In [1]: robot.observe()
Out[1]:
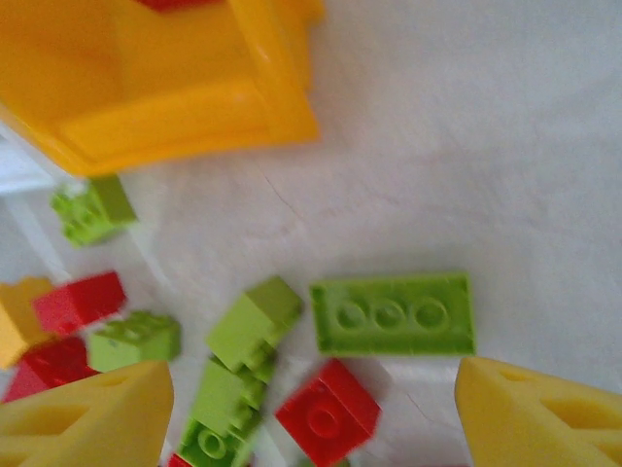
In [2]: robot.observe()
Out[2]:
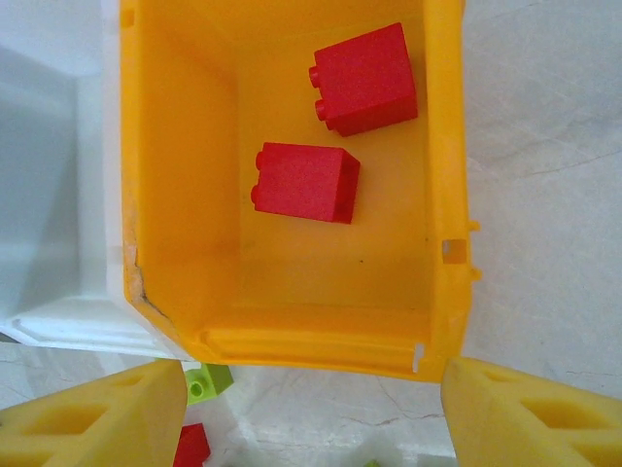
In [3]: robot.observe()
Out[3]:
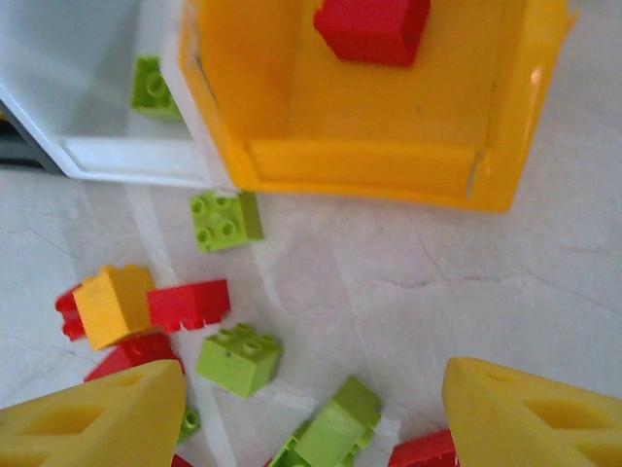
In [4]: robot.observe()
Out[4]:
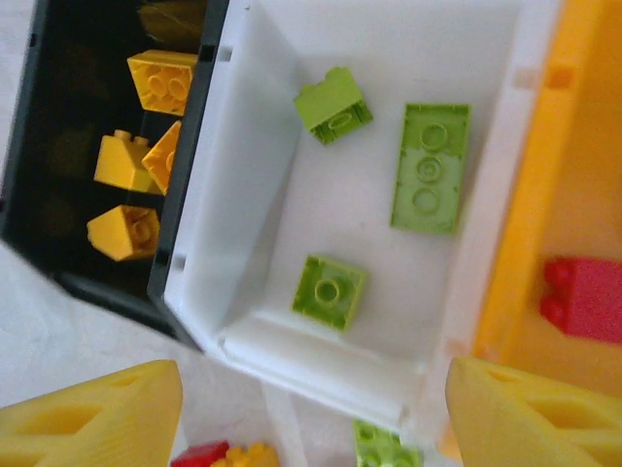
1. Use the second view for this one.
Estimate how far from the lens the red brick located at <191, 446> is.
About 21.3 centimetres.
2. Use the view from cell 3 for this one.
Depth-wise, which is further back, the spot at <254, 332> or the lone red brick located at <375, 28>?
The spot at <254, 332>.
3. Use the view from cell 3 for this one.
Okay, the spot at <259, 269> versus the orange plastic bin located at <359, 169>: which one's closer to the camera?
The orange plastic bin located at <359, 169>.
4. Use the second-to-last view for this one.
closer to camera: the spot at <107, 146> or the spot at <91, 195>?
The spot at <107, 146>.
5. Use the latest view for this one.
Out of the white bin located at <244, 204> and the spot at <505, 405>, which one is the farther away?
The white bin located at <244, 204>.
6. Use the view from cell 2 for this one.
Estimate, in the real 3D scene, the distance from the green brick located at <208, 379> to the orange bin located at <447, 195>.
About 16.0 centimetres.
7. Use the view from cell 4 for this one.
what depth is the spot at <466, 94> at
About 19.4 centimetres.
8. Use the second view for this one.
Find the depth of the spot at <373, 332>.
About 15.4 centimetres.
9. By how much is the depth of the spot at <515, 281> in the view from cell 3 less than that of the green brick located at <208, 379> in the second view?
3.7 centimetres.
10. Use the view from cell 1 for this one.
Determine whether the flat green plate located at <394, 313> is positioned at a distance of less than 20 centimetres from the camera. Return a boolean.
True
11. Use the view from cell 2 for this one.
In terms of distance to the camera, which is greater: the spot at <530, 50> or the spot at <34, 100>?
The spot at <34, 100>.
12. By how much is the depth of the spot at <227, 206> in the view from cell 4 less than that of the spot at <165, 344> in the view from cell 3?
5.6 centimetres.
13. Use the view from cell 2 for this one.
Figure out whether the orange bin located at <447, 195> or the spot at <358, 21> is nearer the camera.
The orange bin located at <447, 195>.
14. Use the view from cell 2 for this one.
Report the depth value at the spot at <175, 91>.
About 16.0 centimetres.
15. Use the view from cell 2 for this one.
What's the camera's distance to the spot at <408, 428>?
About 19.1 centimetres.
